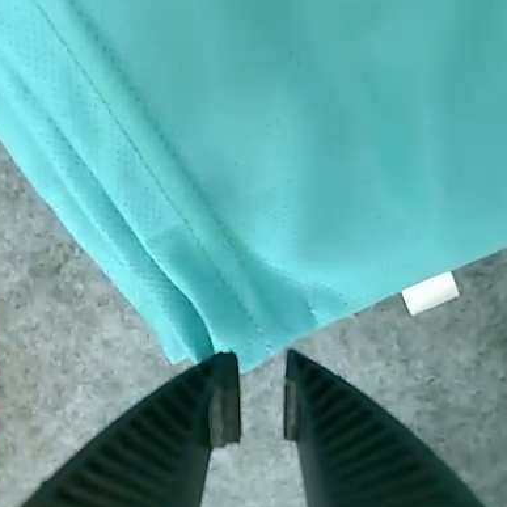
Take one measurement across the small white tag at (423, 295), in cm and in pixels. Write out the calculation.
Real size ≈ 1.4 cm
Opposite edges: (404, 304), (455, 283)
Size in the image = √((455 - 404)² + (304 - 283)²) = 55 px
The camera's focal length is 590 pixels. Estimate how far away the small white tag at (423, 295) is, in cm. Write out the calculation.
Distance from the camera = focal length × real size / size in the image = 590 × 1.4 / 55 = 15.0 cm
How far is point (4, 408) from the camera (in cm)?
16.3
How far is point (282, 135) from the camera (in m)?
0.138
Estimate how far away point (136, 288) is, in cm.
14.8
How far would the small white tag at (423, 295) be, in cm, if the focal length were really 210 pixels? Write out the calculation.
Distance from the camera = focal length × real size / size in the image = 210 × 1.4 / 55 = 5.3 cm
